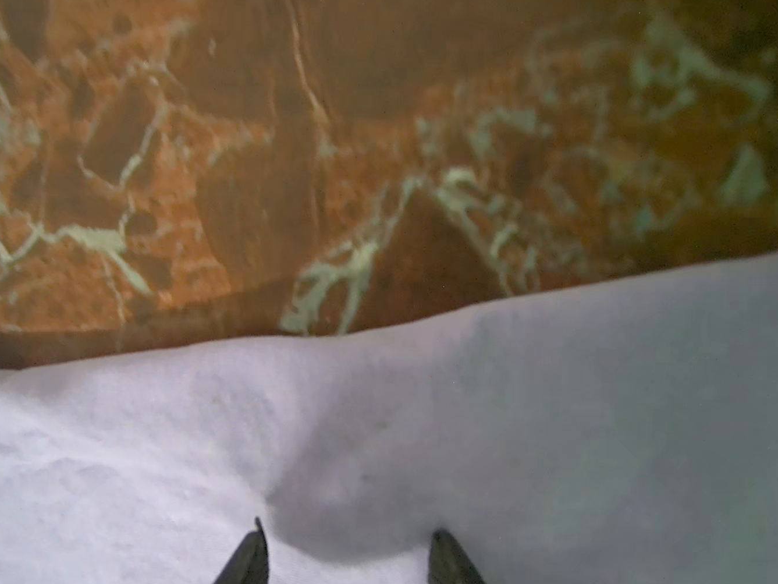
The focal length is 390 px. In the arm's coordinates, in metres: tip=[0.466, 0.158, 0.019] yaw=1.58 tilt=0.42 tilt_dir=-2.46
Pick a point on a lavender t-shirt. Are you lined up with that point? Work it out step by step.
Lavender t-shirt: pixel (41, 489)
Going straight down, the gripper lands at: (342, 541)
Error right in the image: about -0.095 m
Error up in the image: about 0.000 m
Image right, in the arm's axes = (cos(yaw), sin(yaw)) = (cos(1.58), sin(1.58)) = (-0.009, 1.000)
Image up, in the arm's axes = (-sin(yaw), cos(yaw)) = (-1.000, -0.009)
Move = error right * image right + error up * image up = -0.095 * (-0.009, 1.000) + 0.000 * (-1.000, -0.009) = (0.001, -0.095) m
Target = tip + move = (0.466, 0.158) + (0.001, -0.095) = (0.467, 0.063) m
Length of the move = sqrt(0.001^2 + (-0.095)^2) = 0.095 m
Lined up (within 0.02 m)? 0.095 >= 0.02, so no
